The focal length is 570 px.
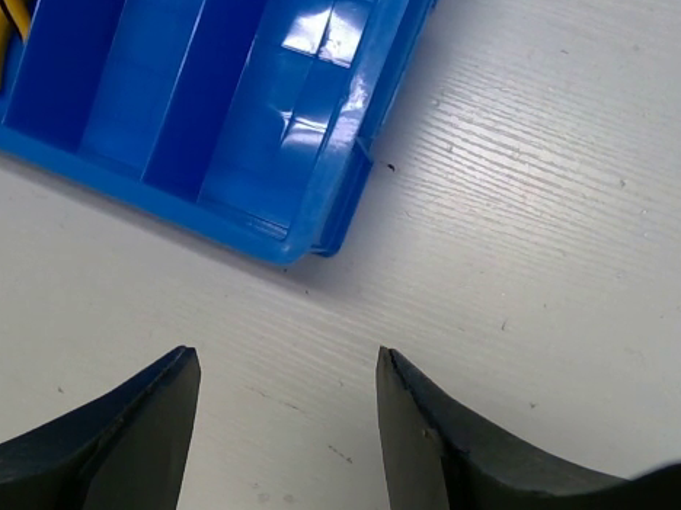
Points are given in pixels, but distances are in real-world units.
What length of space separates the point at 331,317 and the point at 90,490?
0.232 m

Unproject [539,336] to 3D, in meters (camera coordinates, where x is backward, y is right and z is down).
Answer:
(-0.282, 0.097, 0.040)

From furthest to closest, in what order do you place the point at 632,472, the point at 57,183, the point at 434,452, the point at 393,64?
the point at 57,183
the point at 632,472
the point at 393,64
the point at 434,452

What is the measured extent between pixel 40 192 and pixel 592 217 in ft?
1.024

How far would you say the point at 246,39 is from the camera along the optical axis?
12.01 inches

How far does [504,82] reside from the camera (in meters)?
0.288

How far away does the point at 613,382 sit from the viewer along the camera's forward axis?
0.900ft

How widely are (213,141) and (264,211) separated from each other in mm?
47

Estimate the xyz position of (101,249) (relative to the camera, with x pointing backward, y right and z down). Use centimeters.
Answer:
(-33.4, -14.3, -0.3)

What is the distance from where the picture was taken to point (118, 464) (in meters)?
0.085

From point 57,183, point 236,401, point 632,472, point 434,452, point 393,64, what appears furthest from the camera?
point 57,183

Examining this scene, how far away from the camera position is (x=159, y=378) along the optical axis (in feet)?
0.374

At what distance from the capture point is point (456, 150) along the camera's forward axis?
0.292m

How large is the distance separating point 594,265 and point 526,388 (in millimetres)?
68

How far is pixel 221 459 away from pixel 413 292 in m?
0.146

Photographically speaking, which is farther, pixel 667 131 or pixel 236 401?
pixel 236 401

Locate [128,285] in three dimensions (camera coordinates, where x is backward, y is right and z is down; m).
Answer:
(-0.330, -0.125, 0.018)

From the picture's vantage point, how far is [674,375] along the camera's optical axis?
269mm

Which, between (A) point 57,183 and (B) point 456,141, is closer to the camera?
(B) point 456,141

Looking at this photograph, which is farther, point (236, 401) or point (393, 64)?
point (236, 401)

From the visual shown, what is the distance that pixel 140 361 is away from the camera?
32.8 cm

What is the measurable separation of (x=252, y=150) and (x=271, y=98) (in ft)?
0.096

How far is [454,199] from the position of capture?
0.292 meters
